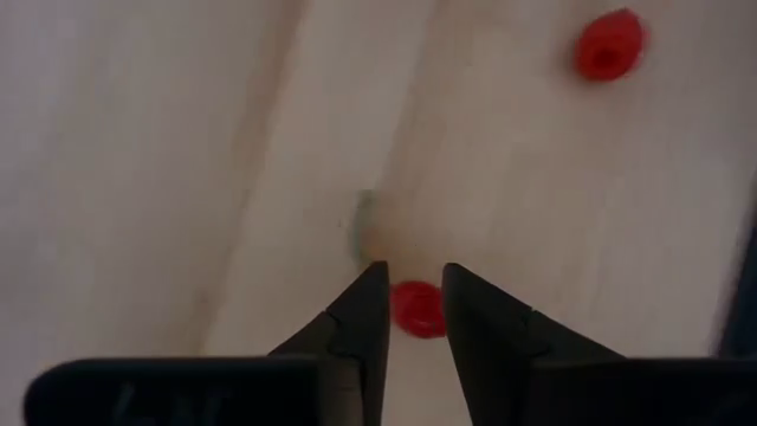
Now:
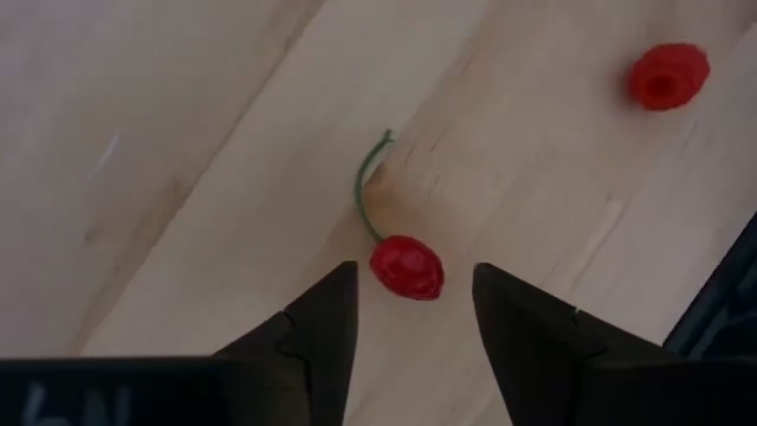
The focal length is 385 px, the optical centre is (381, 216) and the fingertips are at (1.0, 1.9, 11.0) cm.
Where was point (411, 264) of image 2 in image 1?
[419, 306]
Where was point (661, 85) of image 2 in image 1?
[606, 57]
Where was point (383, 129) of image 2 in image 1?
[363, 190]
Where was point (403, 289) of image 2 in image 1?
[419, 331]
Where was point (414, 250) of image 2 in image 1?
[418, 294]
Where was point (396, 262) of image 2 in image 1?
[405, 308]
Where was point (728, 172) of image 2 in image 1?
[718, 108]
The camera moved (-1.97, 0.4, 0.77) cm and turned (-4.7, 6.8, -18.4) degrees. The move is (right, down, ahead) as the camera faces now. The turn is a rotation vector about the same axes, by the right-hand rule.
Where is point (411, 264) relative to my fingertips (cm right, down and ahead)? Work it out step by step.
Match in image 1: (419, 306)
Lens distortion: small
With the camera's turn undone = (419, 306) rotated by (4.7, -6.8, 18.4) degrees = (349, 274)
Disparity in x = 349 - 411 = -62 px
Pixels from centre = 349 - 381 = -32 px
Depth = (focal length * move right - pixels from centre * move ahead) / disparity = (385 * (-1.97) - (-32) * 0.77) / (-62) = (-758.45 - (-24.64)) / (-62) = -733.81 / (-62) = 11.8 cm
Right of the camera = (x - centre x) * depth / focal length = (411 - 381) * 11.8 / 385 = 0.9 cm
Down from the camera = (y - centre y) * depth / focal length = (264 - 216) * 11.8 / 385 = 1.5 cm
From the fingertips = (right, down, depth) - fingertips = (0.9, 1.5, 11.8) - (1.0, 1.9, 11.0) = (-0.1, -0.4, 0.8) cm
Is that point where the fingertips would close? maybe
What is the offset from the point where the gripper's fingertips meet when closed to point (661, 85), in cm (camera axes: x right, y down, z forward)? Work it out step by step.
Match in image 1: (606, 57)
Lens distortion: small
With the camera's turn undone = (606, 57) rotated by (4.7, -6.8, 18.4) degrees = (595, 102)
Disparity in x = 595 - 661 = -66 px
Pixels from centre = 595 - 381 = 214 px
Depth = (focal length * move right - pixels from centre * move ahead) / disparity = (385 * (-1.97) - 214 * 0.77) / (-66) = (-758.45 - 164.78) / (-66) = -923.23 / (-66) = 14.0 cm
Right of the camera ≈ 10.4 cm
Down from the camera ≈ -4.8 cm
From the fingertips = (right, down, depth) - fingertips = (10.4, -4.8, 14.0) - (1.0, 1.9, 11.0) = (9.4, -6.7, 3.0) cm
Is that point where the fingertips would close? no
